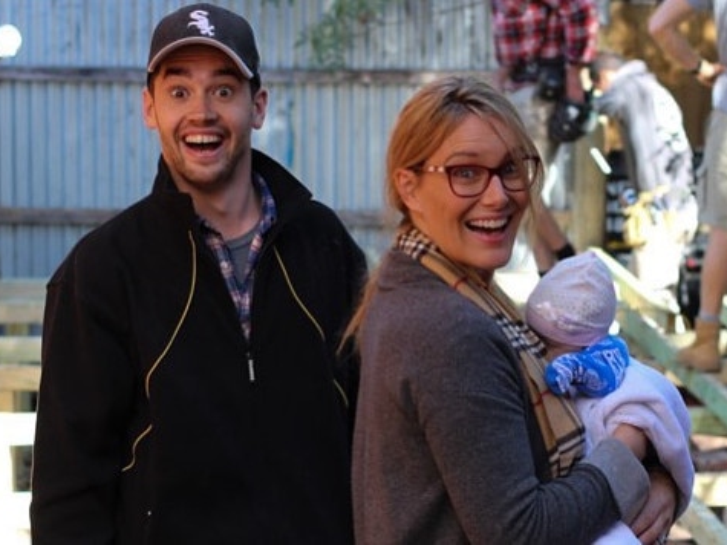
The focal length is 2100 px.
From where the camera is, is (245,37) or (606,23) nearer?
(245,37)

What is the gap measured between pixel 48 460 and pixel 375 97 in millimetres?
9013

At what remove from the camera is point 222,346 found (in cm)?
418

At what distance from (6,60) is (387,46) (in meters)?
2.33

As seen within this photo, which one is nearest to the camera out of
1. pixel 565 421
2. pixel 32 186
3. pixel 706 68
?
pixel 565 421

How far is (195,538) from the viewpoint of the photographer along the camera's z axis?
162 inches

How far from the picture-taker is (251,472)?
4155 mm

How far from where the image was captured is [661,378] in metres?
3.43

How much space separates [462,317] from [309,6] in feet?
32.7

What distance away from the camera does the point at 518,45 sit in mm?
11412

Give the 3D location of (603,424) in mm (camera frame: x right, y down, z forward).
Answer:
(381, 242, 3335)

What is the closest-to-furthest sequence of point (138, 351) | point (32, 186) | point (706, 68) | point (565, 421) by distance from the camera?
point (565, 421)
point (138, 351)
point (706, 68)
point (32, 186)

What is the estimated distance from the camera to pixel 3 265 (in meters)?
13.0

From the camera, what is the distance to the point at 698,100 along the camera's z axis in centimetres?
1430

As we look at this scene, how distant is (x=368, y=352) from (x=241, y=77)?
1229 millimetres

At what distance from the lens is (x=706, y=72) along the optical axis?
9825 millimetres

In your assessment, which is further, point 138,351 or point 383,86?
point 383,86

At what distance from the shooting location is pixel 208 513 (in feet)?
13.6

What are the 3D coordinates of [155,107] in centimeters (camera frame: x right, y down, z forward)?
(-43, -34, 438)

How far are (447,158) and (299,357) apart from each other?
1023 millimetres

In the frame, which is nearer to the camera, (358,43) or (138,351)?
(138,351)

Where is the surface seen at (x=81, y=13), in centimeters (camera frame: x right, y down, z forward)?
(-174, -160, 1299)

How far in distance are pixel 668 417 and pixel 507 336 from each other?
323 mm
